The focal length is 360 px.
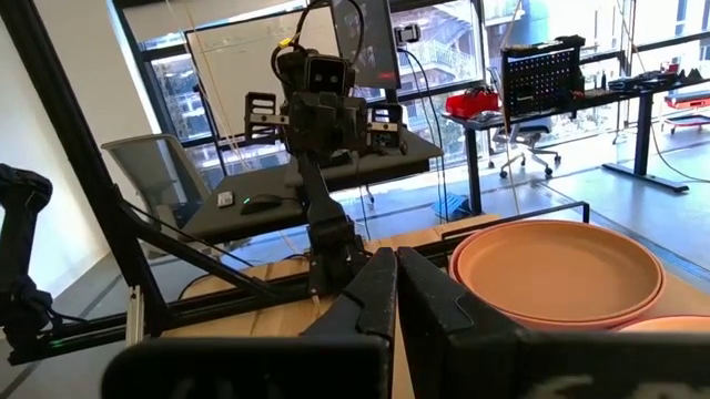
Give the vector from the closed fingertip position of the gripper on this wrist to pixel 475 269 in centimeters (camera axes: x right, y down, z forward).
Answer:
(11.8, 6.3, 30.0)

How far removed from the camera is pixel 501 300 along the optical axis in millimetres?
364

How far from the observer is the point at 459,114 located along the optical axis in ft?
8.356

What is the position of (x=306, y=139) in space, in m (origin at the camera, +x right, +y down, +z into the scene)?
(-0.061, -0.065, 0.393)

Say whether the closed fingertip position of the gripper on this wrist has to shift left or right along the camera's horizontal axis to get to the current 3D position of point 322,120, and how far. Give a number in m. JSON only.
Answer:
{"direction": "left", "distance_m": 0.052}

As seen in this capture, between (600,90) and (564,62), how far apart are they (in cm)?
44.4

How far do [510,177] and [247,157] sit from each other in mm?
2365

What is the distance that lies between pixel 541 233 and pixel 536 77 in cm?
199.3

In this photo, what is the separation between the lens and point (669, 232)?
208.2cm

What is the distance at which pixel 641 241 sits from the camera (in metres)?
2.056

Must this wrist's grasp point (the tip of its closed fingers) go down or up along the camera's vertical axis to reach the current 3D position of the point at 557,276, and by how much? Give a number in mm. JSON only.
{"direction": "down", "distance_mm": 64}

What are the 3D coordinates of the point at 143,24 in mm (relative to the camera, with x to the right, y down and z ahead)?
(-1830, -1456, 2975)

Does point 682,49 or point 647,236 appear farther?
point 682,49

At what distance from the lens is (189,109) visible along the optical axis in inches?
128.38

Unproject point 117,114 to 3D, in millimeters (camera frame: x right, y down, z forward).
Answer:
(-2086, -716, 3026)

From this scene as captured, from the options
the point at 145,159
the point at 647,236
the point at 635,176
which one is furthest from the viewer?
the point at 635,176

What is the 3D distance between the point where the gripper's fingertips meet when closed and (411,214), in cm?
290.9

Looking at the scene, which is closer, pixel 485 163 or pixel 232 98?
pixel 232 98

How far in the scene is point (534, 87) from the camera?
211.9 cm

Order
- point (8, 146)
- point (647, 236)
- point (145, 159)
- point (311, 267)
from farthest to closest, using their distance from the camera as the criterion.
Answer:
point (8, 146) > point (647, 236) > point (145, 159) > point (311, 267)

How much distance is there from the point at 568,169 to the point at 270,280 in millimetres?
3261

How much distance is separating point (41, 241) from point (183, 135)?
1.346m

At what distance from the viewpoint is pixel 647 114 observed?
2609mm

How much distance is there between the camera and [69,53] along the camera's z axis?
282.1cm

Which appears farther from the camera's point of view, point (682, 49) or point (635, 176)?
point (682, 49)

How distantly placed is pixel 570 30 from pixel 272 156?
3126mm

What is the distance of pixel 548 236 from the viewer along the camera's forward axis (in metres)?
0.437
